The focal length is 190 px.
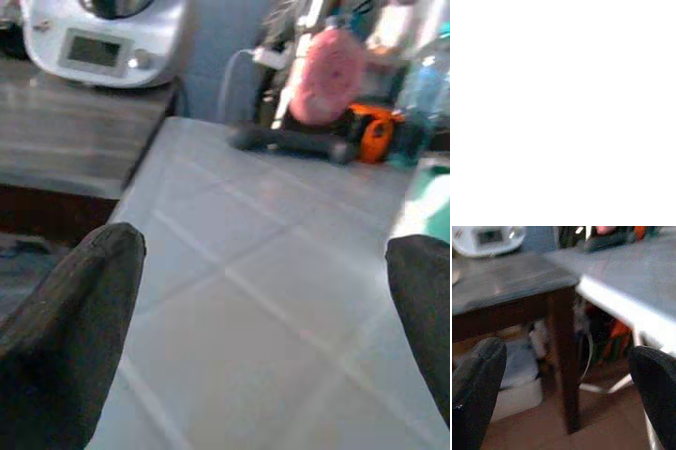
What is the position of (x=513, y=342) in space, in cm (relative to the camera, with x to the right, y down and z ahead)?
(-25.4, 2.0, 94.1)

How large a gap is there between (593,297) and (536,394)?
661 millimetres

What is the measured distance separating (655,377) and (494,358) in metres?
0.068

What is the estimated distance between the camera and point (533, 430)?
0.866 metres

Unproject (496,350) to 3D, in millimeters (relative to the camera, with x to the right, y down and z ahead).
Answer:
(-31, 6, 86)

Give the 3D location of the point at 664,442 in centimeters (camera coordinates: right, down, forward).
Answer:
(3.8, 4.0, 7.5)

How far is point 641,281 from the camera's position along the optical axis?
34.1 centimetres

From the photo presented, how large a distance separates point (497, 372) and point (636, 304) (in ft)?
0.790

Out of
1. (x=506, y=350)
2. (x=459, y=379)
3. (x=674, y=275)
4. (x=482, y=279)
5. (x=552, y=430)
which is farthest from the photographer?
(x=552, y=430)

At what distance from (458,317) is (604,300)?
0.280 m

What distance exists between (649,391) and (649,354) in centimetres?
1.6

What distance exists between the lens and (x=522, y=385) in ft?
2.782

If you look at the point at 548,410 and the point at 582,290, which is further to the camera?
the point at 548,410

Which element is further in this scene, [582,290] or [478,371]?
[582,290]

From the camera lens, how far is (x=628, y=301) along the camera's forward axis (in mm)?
288

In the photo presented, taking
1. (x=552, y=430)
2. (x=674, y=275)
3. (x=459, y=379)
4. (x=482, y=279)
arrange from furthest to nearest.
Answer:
(x=552, y=430), (x=482, y=279), (x=674, y=275), (x=459, y=379)

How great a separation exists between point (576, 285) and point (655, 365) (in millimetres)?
376

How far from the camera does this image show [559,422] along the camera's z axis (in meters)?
0.888

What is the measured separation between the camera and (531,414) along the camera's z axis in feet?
3.031

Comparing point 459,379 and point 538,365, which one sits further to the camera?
point 538,365

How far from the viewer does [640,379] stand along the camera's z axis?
0.307 feet

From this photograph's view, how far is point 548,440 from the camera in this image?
83.8 cm

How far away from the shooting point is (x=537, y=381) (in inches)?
34.12
